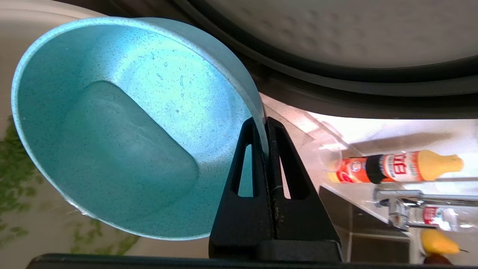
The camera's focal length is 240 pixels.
Question: Using a camera-centered coordinate system with x right, y down, z forward, where is the orange-capped bottle, in millimetres?
Answer: (328, 56, 435)

